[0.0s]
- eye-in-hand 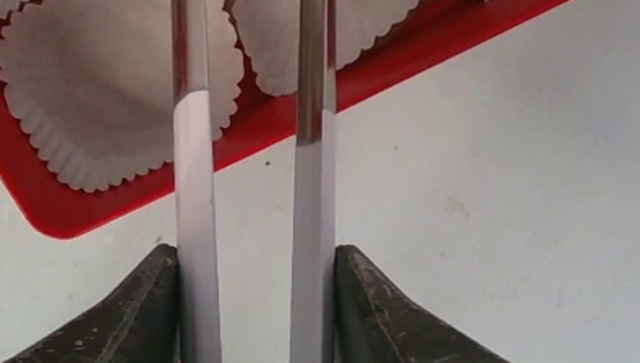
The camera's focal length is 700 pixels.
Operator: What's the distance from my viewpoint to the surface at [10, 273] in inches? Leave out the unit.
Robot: 10.7
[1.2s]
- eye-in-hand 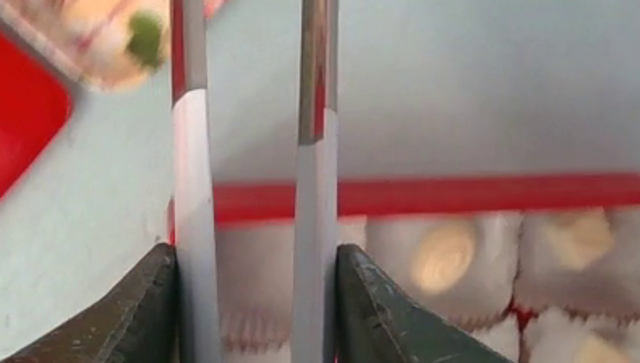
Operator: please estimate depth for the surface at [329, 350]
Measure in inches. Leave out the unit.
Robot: 5.1
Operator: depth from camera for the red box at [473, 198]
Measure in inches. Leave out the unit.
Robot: 11.6
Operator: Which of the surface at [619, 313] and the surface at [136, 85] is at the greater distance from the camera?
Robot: surface at [619, 313]
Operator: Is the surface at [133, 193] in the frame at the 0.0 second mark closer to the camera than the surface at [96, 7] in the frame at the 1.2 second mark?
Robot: yes
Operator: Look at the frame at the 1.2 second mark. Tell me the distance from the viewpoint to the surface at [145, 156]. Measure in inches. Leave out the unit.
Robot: 12.3
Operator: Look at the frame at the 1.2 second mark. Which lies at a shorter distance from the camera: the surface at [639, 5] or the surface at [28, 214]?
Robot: surface at [28, 214]
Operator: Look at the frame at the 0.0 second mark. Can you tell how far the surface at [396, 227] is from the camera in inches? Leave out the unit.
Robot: 11.5
